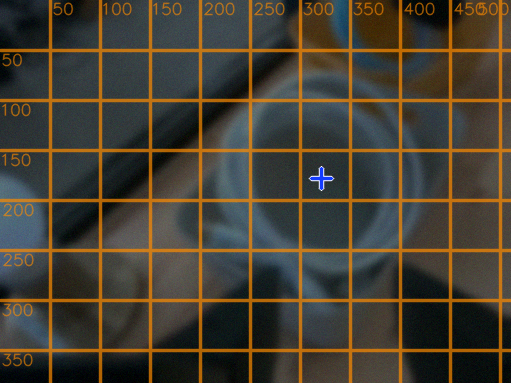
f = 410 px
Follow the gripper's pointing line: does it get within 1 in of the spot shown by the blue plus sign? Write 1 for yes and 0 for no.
0

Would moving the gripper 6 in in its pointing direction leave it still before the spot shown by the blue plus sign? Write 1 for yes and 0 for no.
1

